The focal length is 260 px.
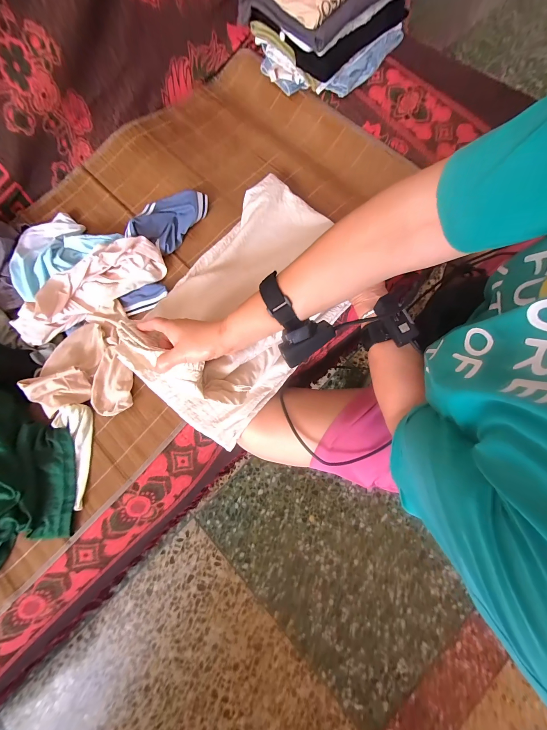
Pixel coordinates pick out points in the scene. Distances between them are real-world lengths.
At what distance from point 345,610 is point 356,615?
3.1 cm

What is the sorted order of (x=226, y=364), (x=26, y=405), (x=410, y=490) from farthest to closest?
(x=26, y=405)
(x=226, y=364)
(x=410, y=490)

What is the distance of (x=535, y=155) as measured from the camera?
162 mm

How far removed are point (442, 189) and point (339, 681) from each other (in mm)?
1073

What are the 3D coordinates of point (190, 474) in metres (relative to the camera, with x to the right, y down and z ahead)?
(-0.142, 0.187, 0.451)

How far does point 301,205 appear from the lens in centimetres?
51.3

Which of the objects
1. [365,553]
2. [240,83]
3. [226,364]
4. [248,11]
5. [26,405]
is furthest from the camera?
[365,553]

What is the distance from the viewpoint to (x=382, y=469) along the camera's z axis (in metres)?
0.427

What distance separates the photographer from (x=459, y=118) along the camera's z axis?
0.511 m

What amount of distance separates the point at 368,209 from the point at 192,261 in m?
0.388

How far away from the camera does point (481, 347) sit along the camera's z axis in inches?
9.30

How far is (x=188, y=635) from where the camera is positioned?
726 millimetres

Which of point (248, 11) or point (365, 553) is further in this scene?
point (365, 553)

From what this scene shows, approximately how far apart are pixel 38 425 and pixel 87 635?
71.3cm

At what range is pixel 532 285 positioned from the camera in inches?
8.50

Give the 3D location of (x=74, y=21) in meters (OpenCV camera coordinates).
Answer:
(-0.343, -0.592, 0.447)

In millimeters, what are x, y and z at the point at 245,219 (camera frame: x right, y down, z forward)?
(-53, -278, 498)

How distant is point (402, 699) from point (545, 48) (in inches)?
101.85

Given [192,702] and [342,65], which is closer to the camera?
[342,65]

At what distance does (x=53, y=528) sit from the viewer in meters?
0.404

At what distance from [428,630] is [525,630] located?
86.3cm

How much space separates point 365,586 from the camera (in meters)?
0.736

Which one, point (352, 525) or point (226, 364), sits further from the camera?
point (352, 525)
